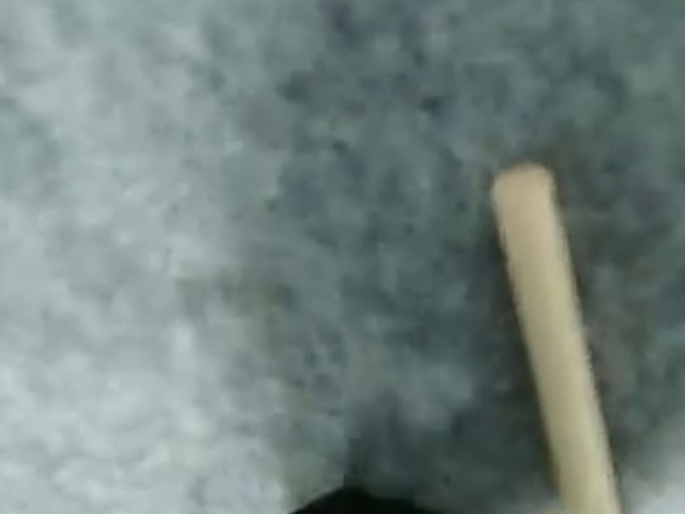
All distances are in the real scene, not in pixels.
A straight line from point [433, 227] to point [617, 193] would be 2.0 centimeters long.
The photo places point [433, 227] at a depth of 10.6 centimeters.
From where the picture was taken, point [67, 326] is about 11.4 centimeters away.
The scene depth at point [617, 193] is 10.3 centimeters.
